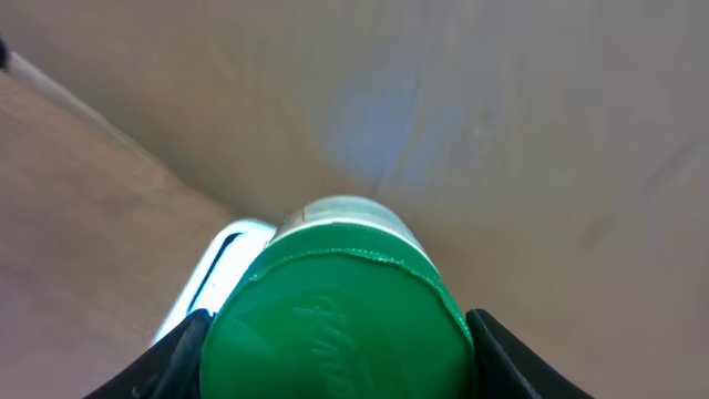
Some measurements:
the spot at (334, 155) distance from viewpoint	11.8 inches
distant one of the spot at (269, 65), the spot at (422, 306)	the spot at (269, 65)
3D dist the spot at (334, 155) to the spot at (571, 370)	10.7 inches
